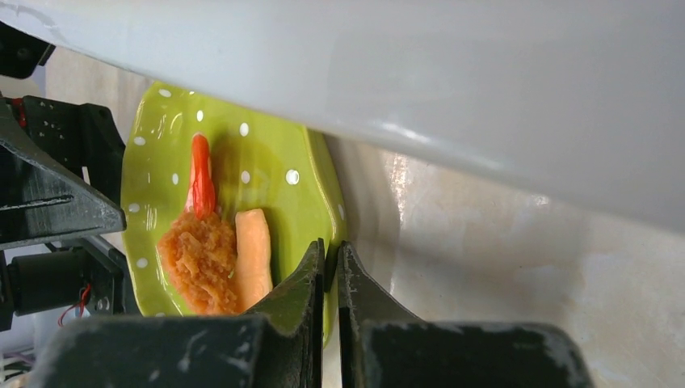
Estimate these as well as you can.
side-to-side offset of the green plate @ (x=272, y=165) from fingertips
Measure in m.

0.032 m left

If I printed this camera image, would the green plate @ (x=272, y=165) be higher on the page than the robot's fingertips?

yes

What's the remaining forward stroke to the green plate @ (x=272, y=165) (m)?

about 0.048 m

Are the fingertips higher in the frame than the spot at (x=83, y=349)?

yes

